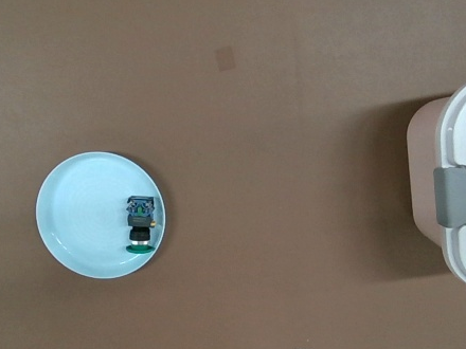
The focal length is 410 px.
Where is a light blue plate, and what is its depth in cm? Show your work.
Position in the image: (82, 215)
Opposite edges: (101, 152), (101, 277)
Apparent size = 277 - 152 = 125 px
True size ~ 18.2 cm
Depth = focal length * true size / apparent size = 410 * 18.2 / 125 = 59.7 cm
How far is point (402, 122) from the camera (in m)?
0.558
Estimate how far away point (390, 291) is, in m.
0.606
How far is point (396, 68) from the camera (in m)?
0.545
